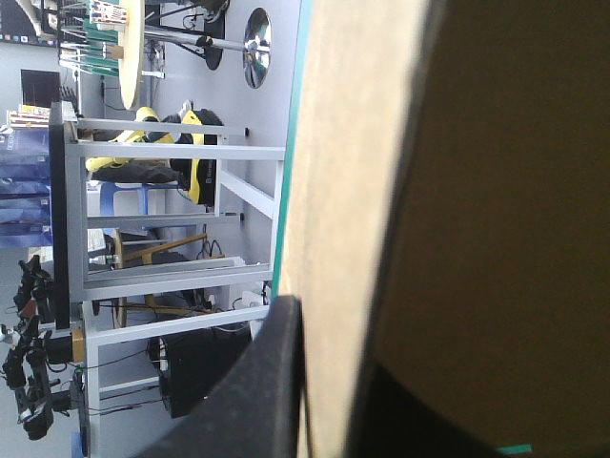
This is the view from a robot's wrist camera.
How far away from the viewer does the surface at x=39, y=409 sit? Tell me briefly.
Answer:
Approximately 193 cm.
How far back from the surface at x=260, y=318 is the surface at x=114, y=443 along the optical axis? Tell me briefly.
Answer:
Something like 46 cm.
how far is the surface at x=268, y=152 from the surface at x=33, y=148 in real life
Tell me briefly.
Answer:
It's about 115 cm.
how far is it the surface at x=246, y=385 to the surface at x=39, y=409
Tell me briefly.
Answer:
It's about 228 cm.
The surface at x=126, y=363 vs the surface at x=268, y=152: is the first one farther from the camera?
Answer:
yes
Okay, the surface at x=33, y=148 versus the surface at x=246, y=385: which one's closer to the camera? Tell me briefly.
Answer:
The surface at x=246, y=385.
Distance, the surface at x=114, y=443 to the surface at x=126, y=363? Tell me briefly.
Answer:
Estimated: 41 cm.
